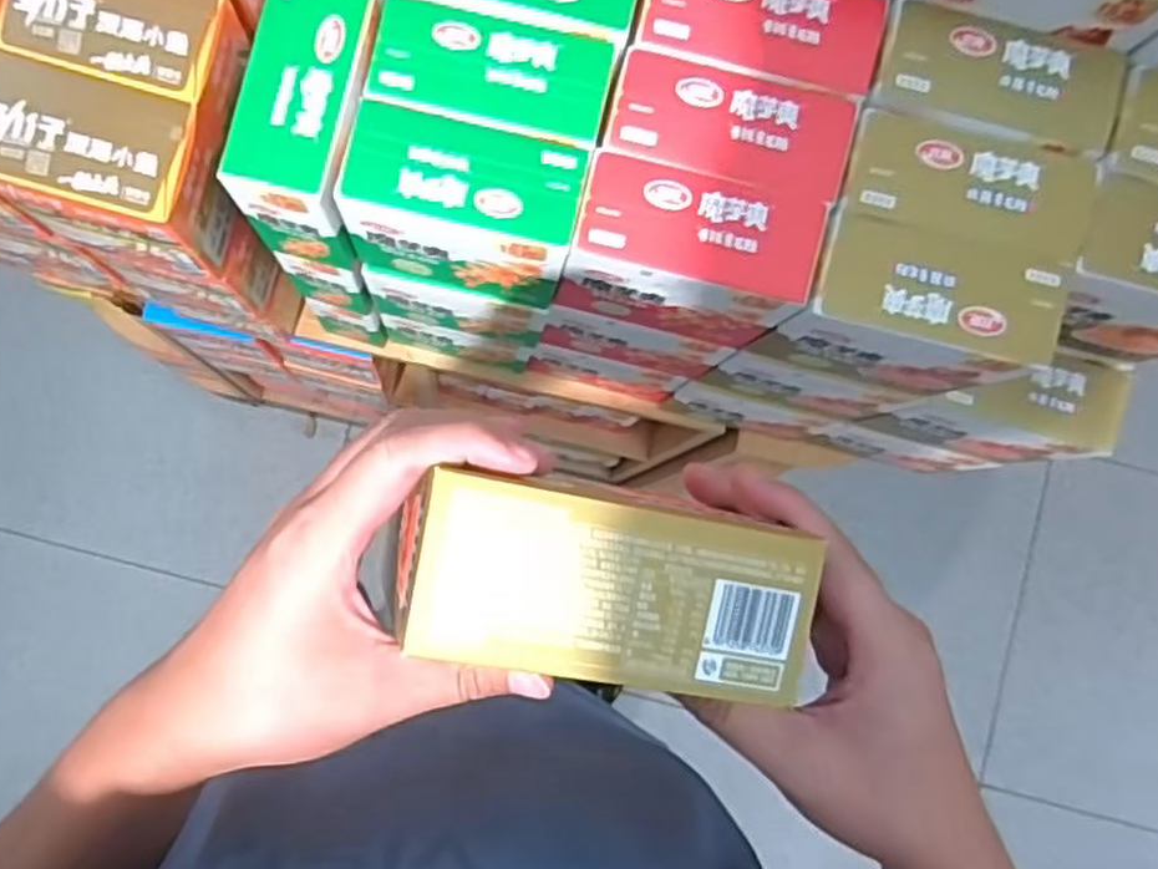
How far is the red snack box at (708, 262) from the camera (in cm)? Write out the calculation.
Edge pixels: (576, 230), (811, 288)
True size ≈ 15.2 cm
Size in the image = √((811 - 576)² + (288 - 230)²) = 242 px
Focal length ≈ 870 px
Distance = focal length × true size / size in the image = 870 × 15.2 / 242 = 54.6 cm
